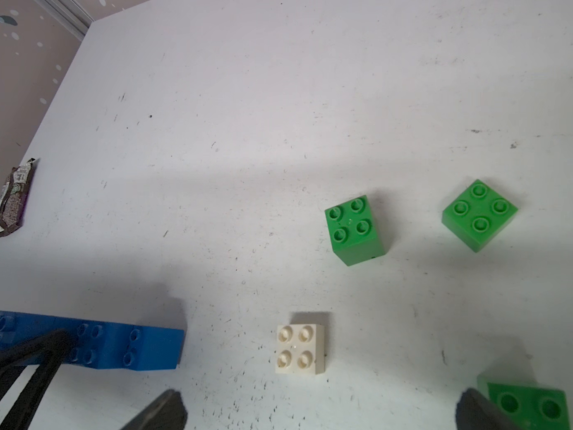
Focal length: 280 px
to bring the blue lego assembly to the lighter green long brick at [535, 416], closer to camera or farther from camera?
closer
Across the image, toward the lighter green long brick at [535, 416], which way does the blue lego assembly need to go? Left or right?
right
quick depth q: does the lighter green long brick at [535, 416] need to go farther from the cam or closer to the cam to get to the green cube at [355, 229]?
farther
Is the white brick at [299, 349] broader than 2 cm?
yes
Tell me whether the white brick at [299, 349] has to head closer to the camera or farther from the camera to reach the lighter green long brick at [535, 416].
closer
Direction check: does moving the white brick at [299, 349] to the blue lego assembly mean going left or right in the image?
left
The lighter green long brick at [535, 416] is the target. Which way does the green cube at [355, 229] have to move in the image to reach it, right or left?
right
